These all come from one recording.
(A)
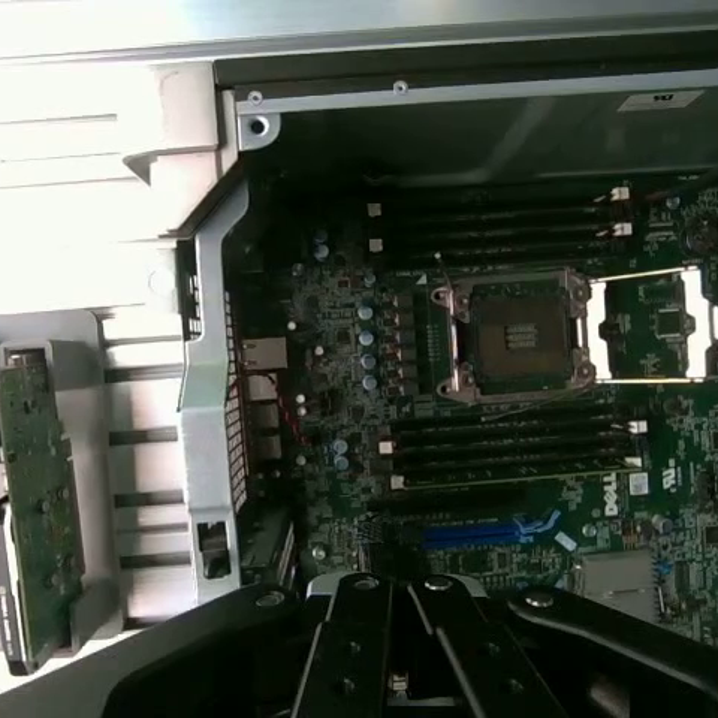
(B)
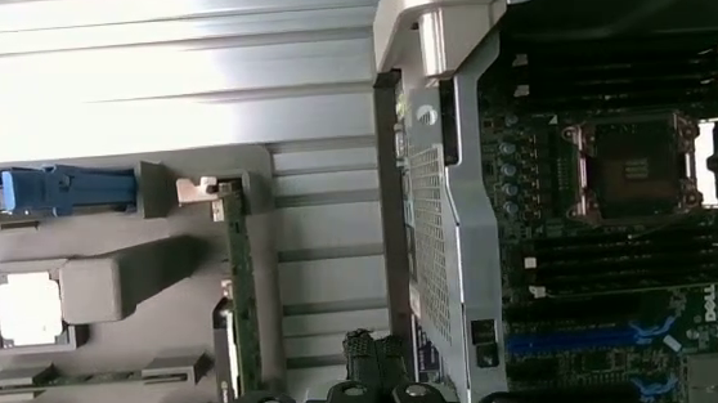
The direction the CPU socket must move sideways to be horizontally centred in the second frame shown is left.
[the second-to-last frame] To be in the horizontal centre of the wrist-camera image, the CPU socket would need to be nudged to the left.
